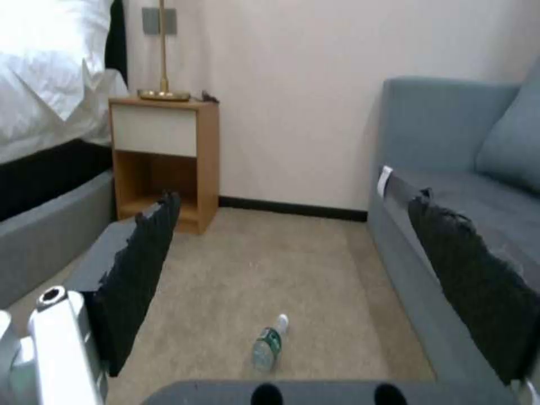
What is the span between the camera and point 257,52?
4.543ft

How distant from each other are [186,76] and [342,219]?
1.015 m

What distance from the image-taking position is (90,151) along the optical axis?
3.687 feet

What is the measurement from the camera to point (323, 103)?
1403mm

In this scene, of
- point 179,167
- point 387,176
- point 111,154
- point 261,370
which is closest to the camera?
point 261,370

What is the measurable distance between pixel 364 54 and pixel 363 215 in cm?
62.1

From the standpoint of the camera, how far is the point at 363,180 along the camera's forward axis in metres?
1.460

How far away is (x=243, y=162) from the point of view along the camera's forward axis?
150.1cm

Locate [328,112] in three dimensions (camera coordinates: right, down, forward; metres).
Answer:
(0.297, -0.353, 1.408)

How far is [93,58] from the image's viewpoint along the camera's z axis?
3.907ft

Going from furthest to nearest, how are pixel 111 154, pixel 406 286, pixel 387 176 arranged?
pixel 111 154 → pixel 387 176 → pixel 406 286

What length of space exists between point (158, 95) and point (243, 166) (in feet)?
1.672

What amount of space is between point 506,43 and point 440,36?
0.293 m

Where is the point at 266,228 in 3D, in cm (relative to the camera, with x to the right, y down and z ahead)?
(-2.0, 9.2, 137.7)

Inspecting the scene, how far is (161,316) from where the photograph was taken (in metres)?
0.824

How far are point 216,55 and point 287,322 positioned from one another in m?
1.080

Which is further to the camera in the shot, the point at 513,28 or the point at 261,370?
the point at 513,28

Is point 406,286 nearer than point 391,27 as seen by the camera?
Yes

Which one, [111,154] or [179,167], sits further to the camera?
[179,167]

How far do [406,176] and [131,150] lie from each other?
44.06 inches

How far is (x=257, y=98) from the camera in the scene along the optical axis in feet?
4.689

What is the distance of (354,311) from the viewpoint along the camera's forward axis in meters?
0.907

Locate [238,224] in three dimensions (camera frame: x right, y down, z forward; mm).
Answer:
(-160, 78, 1392)
